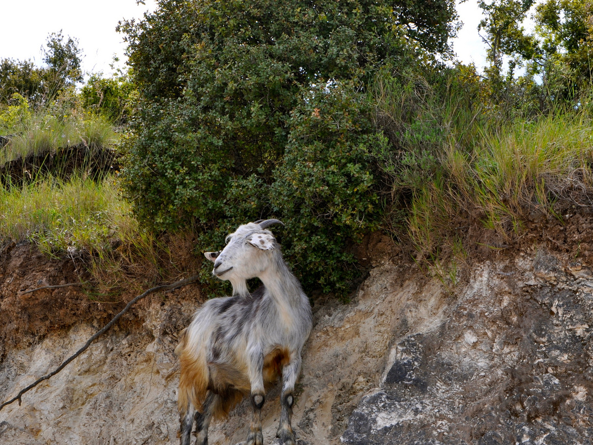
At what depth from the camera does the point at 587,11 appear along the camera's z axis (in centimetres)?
861

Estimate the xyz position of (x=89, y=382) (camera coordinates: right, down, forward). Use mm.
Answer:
(-2124, 1639, 6730)

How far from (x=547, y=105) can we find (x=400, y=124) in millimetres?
1732

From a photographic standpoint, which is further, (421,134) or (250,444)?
(421,134)

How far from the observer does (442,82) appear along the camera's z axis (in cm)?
668

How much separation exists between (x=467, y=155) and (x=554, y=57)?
3952 mm

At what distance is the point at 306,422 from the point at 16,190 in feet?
17.3

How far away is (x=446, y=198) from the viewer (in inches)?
214

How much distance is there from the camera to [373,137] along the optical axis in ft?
18.8

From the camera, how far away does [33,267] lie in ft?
23.8

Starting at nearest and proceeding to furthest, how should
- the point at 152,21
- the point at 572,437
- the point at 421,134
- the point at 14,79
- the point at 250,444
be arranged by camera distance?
the point at 572,437
the point at 250,444
the point at 421,134
the point at 152,21
the point at 14,79

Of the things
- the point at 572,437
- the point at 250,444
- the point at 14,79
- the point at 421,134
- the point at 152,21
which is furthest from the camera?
the point at 14,79

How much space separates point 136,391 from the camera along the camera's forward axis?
6.56 m

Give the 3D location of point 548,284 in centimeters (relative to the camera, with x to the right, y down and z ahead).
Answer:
(184, 45, 468)

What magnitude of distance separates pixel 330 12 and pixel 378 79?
955mm

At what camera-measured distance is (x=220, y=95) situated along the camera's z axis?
632 centimetres

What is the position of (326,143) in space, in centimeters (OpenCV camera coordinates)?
(26, -70, 575)

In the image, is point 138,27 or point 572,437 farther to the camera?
point 138,27

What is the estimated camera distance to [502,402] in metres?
4.36

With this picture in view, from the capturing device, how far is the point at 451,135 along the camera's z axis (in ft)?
18.9

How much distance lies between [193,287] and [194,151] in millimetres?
1430

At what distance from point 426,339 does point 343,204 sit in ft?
4.56
